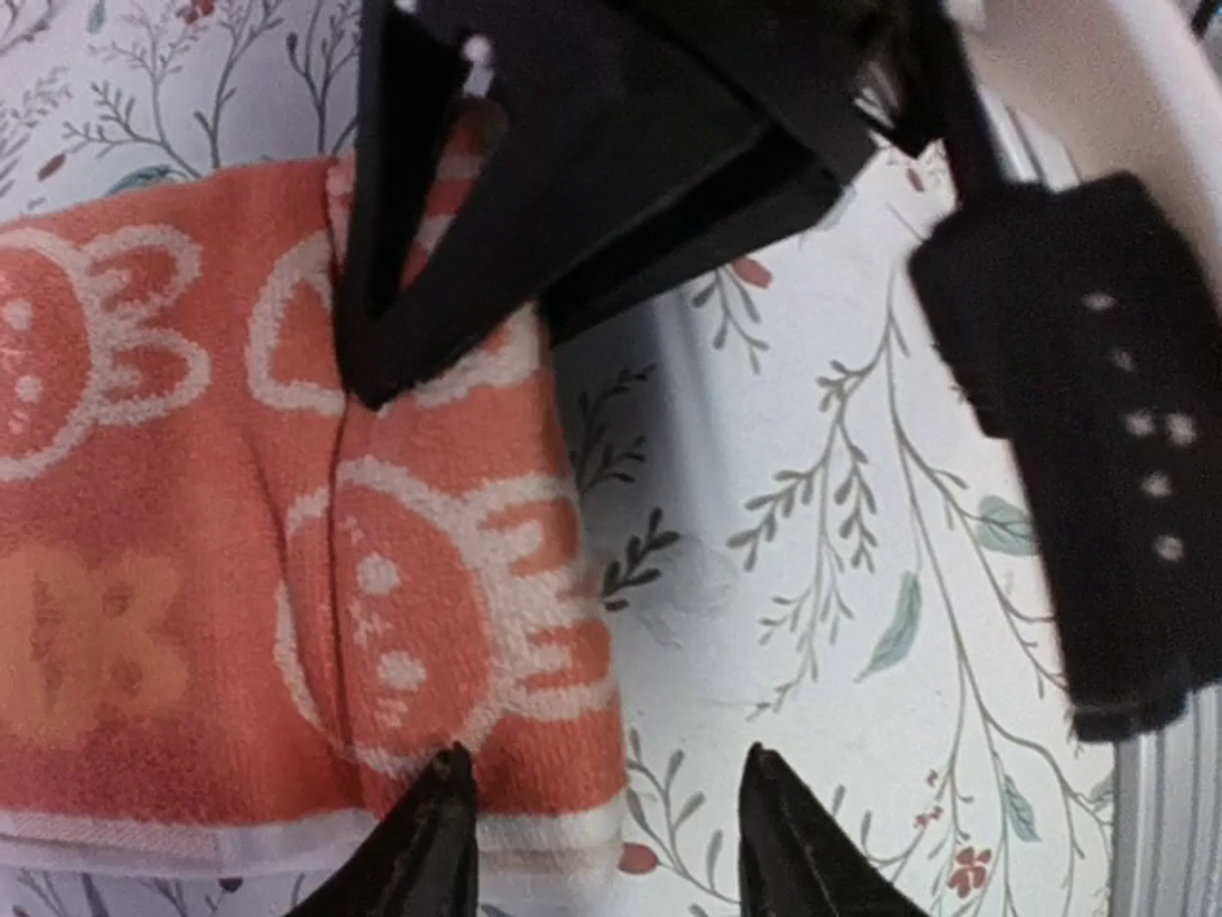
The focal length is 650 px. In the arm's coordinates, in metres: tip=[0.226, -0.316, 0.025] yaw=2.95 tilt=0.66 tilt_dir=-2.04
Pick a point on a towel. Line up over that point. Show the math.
Towel: pixel (277, 591)
Going straight down, the gripper lands at: (607, 778)
Error right in the image ≈ -0.055 m
Error up in the image ≈ 0.028 m
Image right, in the arm's axes = (cos(yaw), sin(yaw)) = (cos(2.95), sin(2.95)) = (-0.982, 0.190)
Image up, in the arm's axes = (-sin(yaw), cos(yaw)) = (-0.190, -0.982)
Move = error right × image right + error up × image up = -0.055 × (-0.982, 0.190) + 0.028 × (-0.190, -0.982) = (0.049, -0.038) m
Target = tip + move = (0.226, -0.316) + (0.049, -0.038) = (0.275, -0.354) m
Distance to move = √(0.049² + (-0.038)²) = 0.062 m
Lined up already (within 0.02 m)? 0.062 ≥ 0.02, so no
